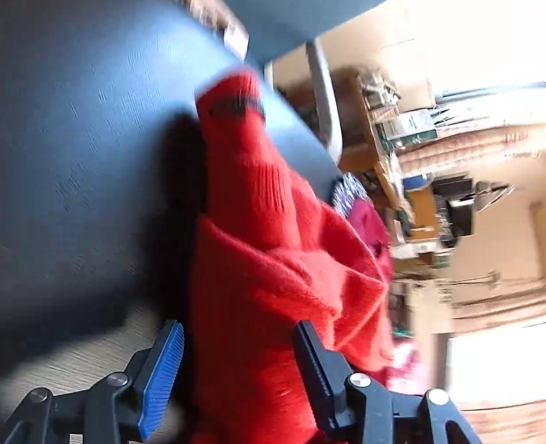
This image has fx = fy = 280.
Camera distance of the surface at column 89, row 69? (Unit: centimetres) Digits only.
13.4
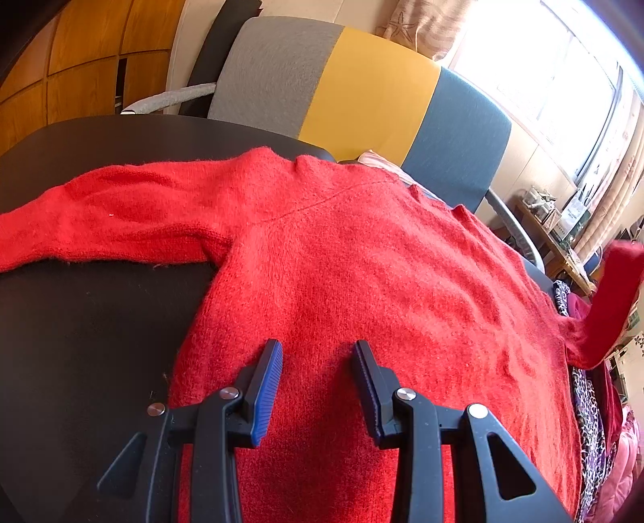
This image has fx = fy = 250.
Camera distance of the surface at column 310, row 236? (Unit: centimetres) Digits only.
19.4
